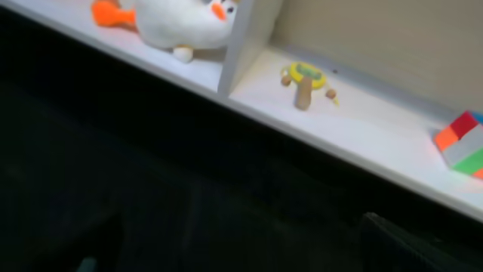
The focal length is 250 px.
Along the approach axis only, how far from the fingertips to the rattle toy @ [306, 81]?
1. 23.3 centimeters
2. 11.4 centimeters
1
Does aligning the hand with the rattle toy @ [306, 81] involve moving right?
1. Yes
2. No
1
